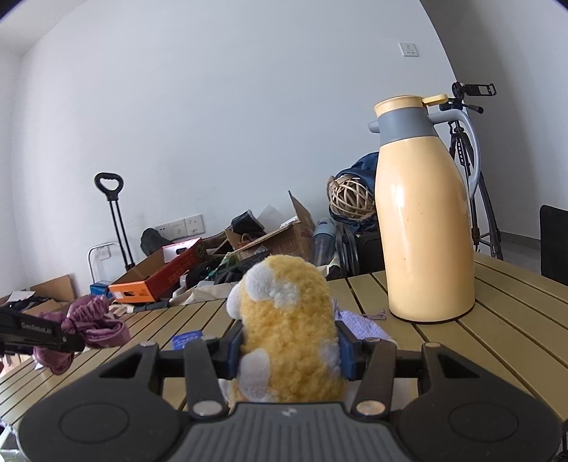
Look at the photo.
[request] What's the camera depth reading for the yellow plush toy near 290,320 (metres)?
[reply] roughly 0.11 meters
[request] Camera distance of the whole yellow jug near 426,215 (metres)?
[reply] roughly 0.32 meters
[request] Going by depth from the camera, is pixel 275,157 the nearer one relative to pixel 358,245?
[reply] no
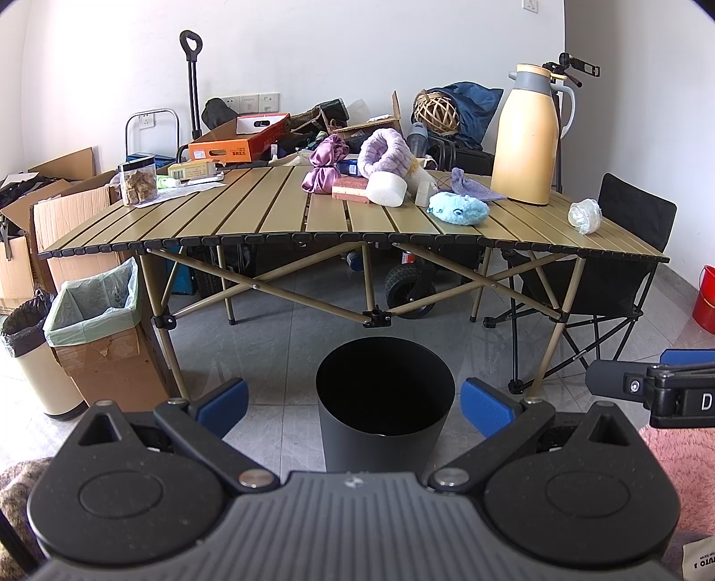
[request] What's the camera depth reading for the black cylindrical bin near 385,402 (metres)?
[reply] roughly 0.66 meters
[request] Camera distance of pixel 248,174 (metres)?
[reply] roughly 0.77 meters
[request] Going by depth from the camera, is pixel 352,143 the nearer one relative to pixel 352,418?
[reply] no
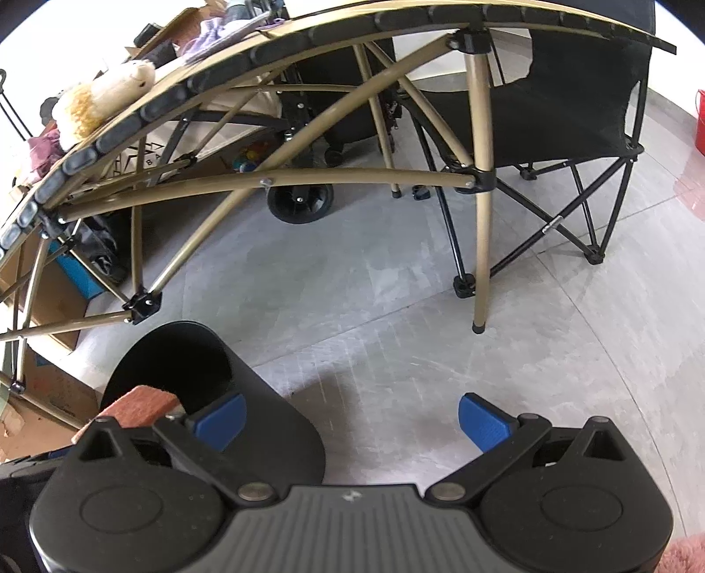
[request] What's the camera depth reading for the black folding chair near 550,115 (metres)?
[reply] roughly 0.41 meters
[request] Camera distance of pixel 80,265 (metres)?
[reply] roughly 0.83 meters
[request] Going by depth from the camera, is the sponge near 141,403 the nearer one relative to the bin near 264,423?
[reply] yes
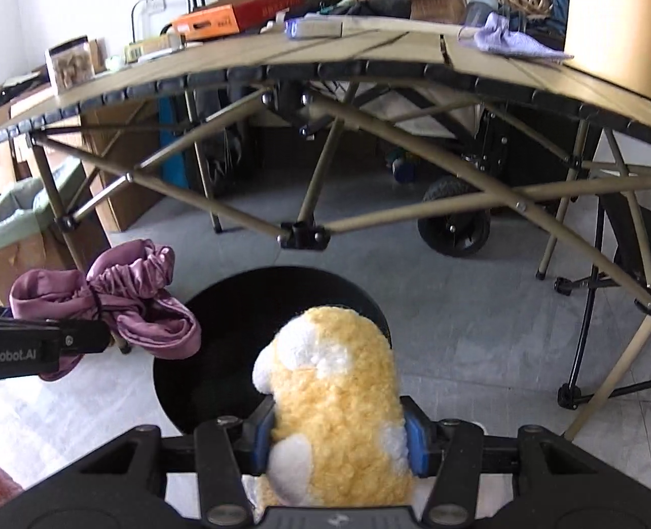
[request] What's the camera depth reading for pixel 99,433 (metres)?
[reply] roughly 0.53 meters
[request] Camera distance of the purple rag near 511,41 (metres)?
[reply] roughly 0.34 meters
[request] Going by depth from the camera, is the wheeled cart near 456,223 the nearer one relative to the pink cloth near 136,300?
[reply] no
